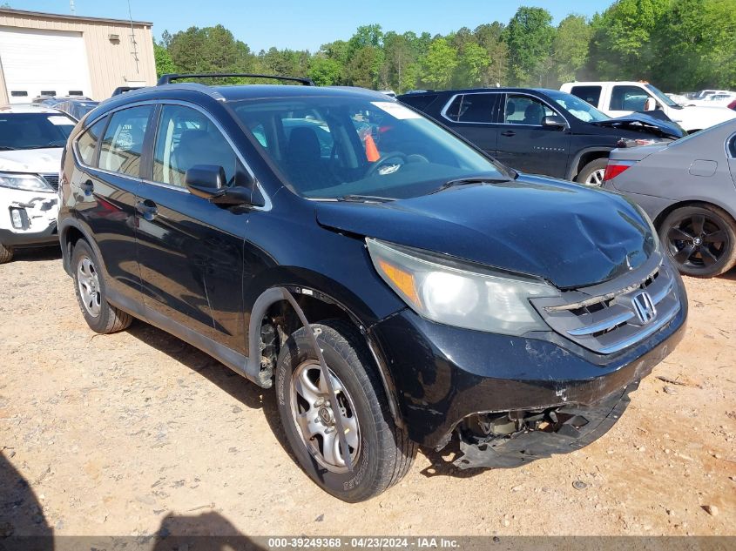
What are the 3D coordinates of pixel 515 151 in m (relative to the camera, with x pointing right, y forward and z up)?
(2.23, 9.00, 1.88)

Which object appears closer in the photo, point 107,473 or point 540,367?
point 540,367

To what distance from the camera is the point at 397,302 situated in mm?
2232

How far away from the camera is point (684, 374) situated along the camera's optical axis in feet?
12.3

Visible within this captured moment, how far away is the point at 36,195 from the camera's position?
22.2ft

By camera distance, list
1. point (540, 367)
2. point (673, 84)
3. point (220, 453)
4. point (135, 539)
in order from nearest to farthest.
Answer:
point (540, 367) < point (135, 539) < point (220, 453) < point (673, 84)

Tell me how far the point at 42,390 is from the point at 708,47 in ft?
233

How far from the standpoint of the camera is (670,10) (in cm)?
6328

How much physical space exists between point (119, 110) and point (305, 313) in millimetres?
2407

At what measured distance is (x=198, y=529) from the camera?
2.60 m

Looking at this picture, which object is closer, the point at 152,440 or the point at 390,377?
the point at 390,377

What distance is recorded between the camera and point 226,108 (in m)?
3.15

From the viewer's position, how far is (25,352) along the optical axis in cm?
447

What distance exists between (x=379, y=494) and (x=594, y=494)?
0.98 metres

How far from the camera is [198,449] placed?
3.18m

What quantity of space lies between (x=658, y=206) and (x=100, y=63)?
40764 mm

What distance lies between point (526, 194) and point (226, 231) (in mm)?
1501

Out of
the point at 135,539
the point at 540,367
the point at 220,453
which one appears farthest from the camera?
the point at 220,453

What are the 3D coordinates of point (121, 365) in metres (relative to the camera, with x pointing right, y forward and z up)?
(-1.75, 4.22, -0.64)

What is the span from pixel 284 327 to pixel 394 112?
163cm

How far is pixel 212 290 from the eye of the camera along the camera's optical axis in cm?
312

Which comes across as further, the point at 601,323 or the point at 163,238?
the point at 163,238

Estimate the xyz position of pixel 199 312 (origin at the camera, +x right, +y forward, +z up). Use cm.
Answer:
(-94, 330, -20)
